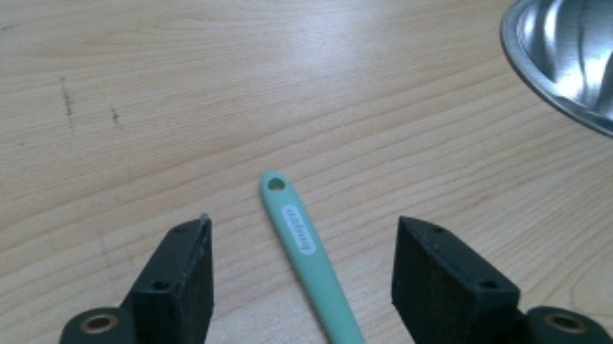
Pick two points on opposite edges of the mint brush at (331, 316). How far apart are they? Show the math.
Actual size ≈ 1.2 cm
Endpoints: (319, 322), (348, 308)
Size in the image = √((348 - 319)² + (322 - 308)²) = 32 px
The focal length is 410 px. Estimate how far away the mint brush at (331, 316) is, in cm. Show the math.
Distance from the camera = focal length × actual size / size in the image = 410 × 1.2 / 32 = 15.4 cm
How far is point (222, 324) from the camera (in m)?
0.15
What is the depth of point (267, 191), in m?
0.18
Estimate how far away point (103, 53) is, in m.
0.22
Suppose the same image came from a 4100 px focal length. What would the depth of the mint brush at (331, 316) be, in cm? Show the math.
Distance from the camera = focal length × actual size / size in the image = 4100 × 1.2 / 32 = 153.8 cm
